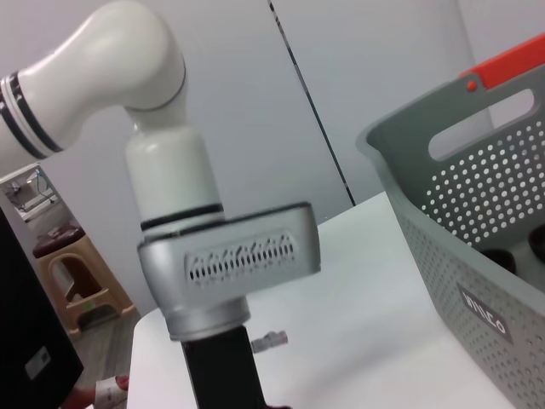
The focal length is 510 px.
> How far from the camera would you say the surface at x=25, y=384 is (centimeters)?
81.2 centimeters
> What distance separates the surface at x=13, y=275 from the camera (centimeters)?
81.9 centimeters
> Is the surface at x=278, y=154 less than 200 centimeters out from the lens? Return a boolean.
true
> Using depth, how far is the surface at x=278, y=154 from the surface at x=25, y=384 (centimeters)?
53.3 centimeters
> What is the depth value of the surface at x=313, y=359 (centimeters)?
52.5 centimeters
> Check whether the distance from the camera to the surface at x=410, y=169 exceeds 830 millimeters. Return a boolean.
false
